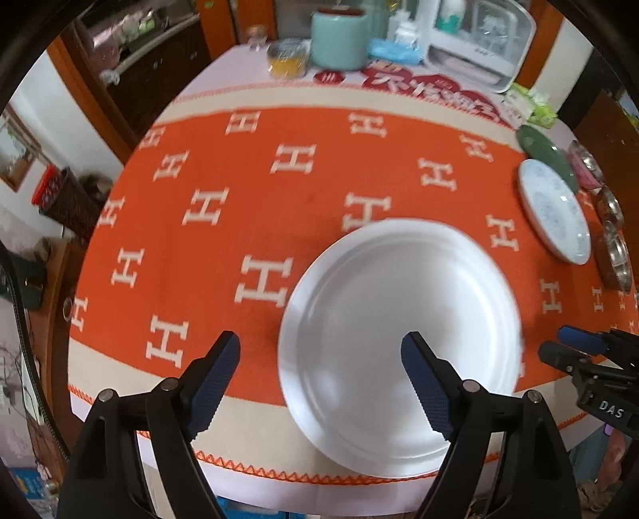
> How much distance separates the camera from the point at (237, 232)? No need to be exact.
23 centimetres
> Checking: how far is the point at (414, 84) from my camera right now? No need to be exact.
35 centimetres
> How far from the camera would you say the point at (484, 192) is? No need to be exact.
25 centimetres
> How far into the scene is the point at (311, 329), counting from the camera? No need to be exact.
19 centimetres
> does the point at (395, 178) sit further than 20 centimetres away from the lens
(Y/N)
Y
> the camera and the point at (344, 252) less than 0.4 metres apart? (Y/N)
Y
